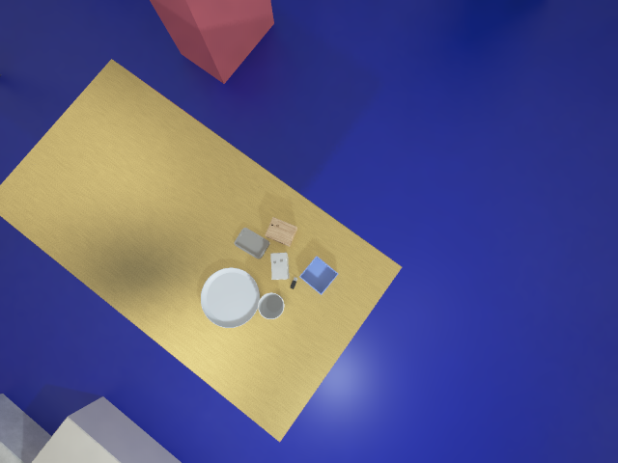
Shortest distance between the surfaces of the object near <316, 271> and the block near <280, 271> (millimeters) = 37
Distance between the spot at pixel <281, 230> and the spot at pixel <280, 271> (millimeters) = 142
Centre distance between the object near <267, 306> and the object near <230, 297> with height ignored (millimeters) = 150
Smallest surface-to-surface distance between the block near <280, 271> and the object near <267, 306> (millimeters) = 42
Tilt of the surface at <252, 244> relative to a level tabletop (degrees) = 0
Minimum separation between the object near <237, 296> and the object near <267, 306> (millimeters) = 16
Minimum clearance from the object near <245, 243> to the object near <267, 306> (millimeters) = 131
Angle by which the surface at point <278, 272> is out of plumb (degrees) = 90
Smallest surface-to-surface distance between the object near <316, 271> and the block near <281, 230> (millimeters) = 94
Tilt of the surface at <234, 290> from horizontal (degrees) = 0
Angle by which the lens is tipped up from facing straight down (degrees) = 8
